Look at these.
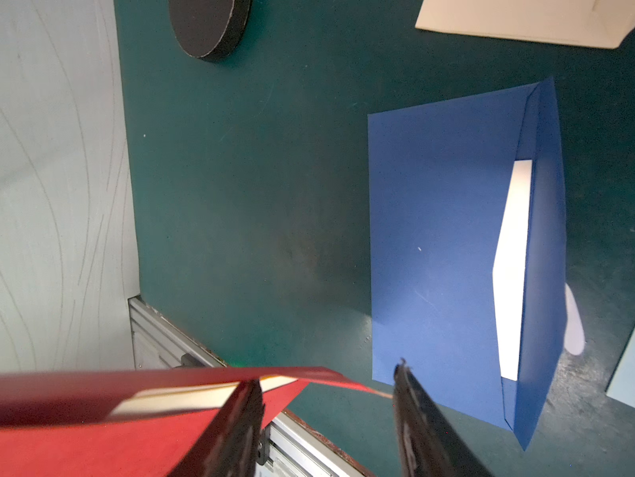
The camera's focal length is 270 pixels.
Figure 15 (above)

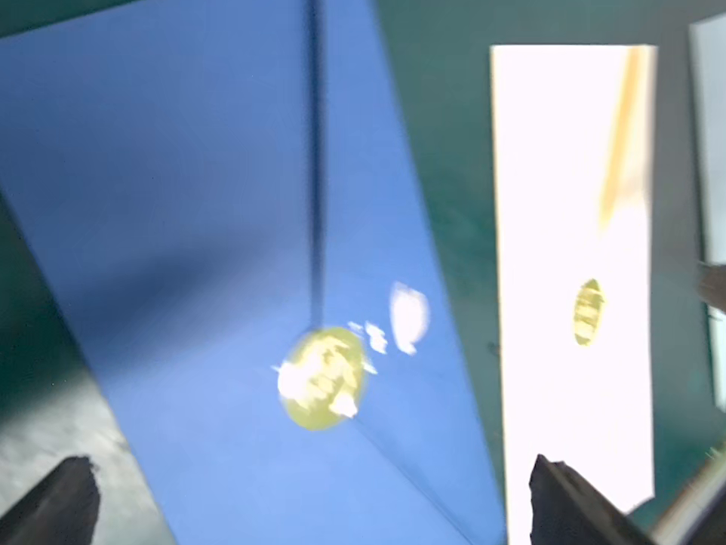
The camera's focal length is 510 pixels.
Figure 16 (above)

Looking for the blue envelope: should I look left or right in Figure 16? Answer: left
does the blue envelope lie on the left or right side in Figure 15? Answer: right
